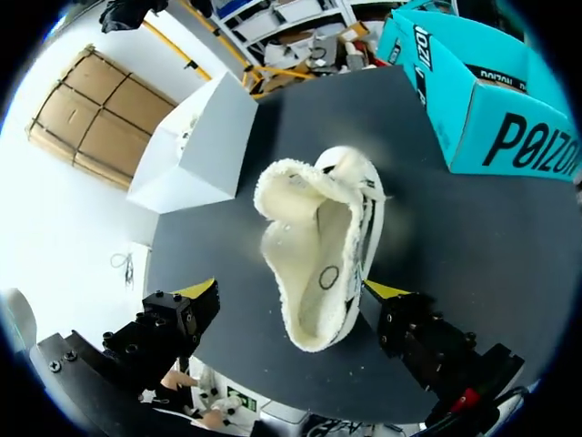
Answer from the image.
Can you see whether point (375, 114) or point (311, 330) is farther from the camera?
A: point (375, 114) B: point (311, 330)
A
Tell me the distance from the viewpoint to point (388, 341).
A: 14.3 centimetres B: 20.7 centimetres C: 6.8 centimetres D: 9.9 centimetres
C
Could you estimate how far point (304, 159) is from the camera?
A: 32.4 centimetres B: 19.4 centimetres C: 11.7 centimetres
A
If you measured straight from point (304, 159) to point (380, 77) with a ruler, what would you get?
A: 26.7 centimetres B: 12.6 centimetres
A
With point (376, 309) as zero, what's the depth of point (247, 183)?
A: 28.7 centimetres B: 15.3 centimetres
A
